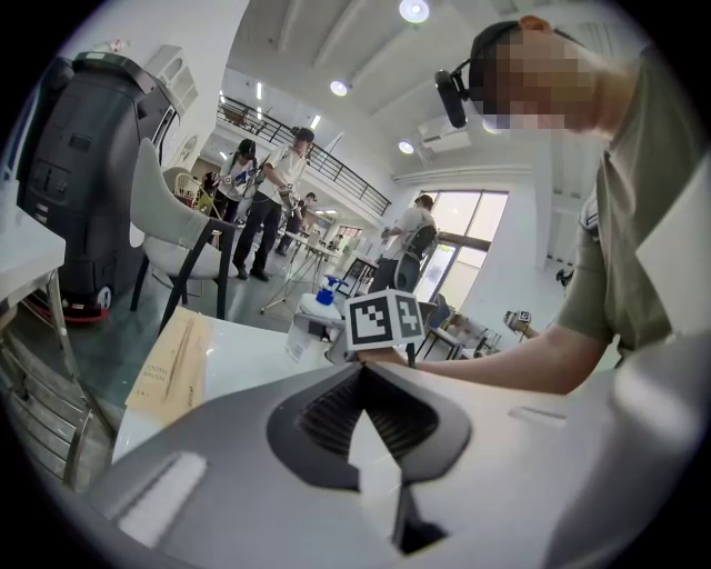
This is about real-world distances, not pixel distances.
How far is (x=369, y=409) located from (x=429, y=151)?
637.9cm

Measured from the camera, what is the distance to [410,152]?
4.383 m

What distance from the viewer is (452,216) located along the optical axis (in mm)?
4347

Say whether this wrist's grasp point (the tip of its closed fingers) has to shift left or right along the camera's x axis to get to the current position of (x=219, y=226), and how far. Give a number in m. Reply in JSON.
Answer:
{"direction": "left", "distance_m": 0.470}

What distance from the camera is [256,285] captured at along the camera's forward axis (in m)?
1.608

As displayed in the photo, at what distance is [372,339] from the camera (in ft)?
0.597

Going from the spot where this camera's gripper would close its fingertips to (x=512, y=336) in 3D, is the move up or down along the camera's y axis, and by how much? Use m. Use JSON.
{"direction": "down", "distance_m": 0.941}

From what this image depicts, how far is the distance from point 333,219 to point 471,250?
15.403 ft

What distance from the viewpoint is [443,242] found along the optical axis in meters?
4.418

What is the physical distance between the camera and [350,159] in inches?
187.71

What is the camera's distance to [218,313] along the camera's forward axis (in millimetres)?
595

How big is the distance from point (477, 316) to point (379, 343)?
12.545ft

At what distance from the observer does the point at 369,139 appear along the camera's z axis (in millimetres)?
4541

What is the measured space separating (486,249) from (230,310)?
470.1 centimetres

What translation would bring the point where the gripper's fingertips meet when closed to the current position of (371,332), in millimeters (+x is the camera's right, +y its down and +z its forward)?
(6, 3, 75)

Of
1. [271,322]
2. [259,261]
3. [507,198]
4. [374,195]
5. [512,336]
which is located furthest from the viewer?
[374,195]

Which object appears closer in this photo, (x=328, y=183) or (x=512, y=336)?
(x=512, y=336)

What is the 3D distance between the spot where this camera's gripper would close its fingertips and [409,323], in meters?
0.094

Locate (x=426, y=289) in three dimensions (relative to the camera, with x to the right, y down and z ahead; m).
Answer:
(1.844, 0.170, 4.479)

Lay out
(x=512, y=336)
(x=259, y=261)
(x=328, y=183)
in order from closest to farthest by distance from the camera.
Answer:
(x=259, y=261)
(x=512, y=336)
(x=328, y=183)

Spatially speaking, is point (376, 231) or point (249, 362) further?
point (376, 231)

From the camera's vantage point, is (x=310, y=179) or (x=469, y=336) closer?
(x=469, y=336)

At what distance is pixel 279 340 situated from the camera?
13.26 inches

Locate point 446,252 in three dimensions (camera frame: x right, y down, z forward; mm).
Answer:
(2383, -845, 4301)

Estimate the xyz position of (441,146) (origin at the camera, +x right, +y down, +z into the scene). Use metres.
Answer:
(2.294, -3.854, 3.648)

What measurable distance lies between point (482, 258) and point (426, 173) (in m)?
3.156

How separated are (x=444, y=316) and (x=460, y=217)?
3.717 meters
